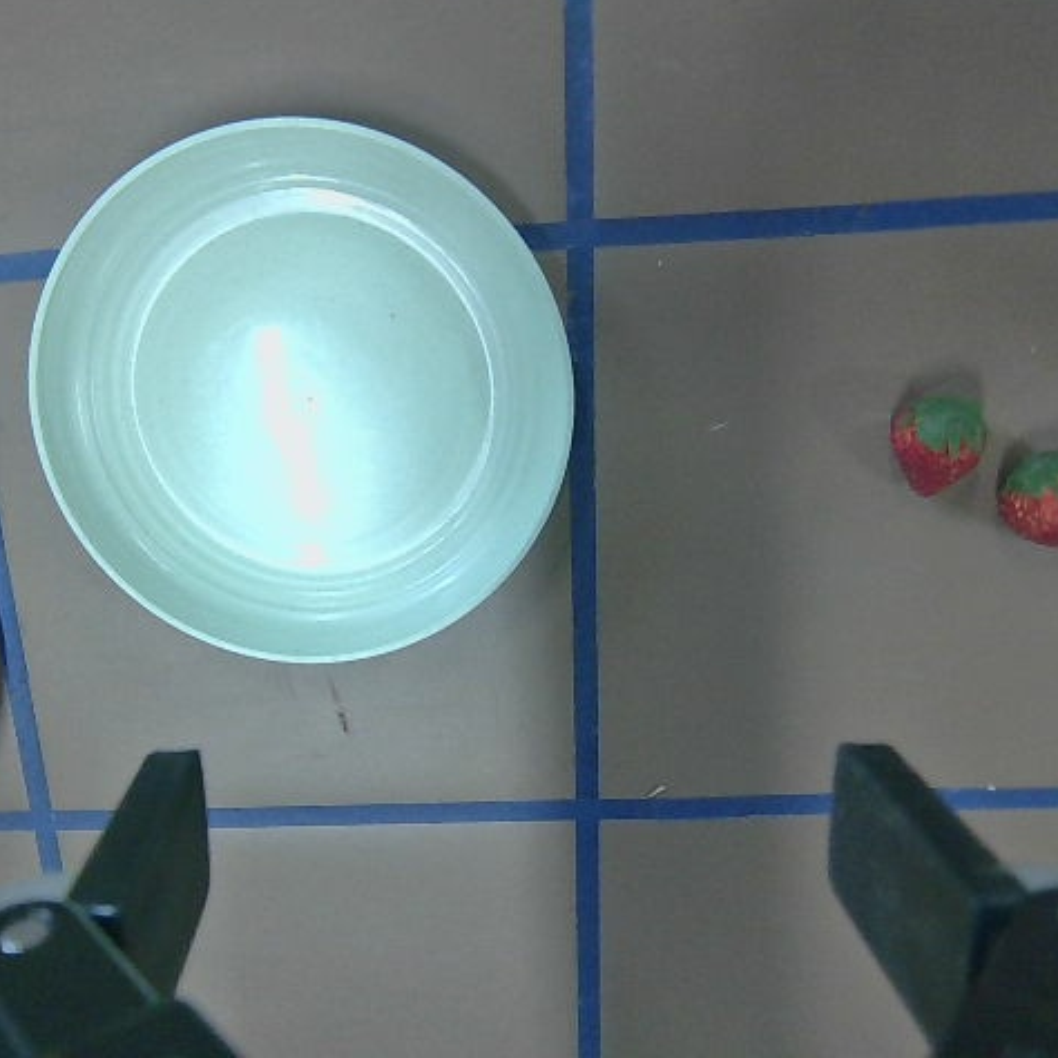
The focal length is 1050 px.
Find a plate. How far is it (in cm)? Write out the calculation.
Position in the image: (302, 371)
Edge pixels: (30, 390), (572, 390)
Apparent size = 572 - 30 = 542 px
Actual size ~ 19.4 cm
Distance from the camera = focal length * actual size / apparent size = 1050 * 19.4 / 542 = 37.6 cm
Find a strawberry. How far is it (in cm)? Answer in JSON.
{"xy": [1045, 494], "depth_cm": 36.9}
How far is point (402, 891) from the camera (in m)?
0.458
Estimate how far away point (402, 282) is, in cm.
37.6
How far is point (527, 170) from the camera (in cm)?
37.1
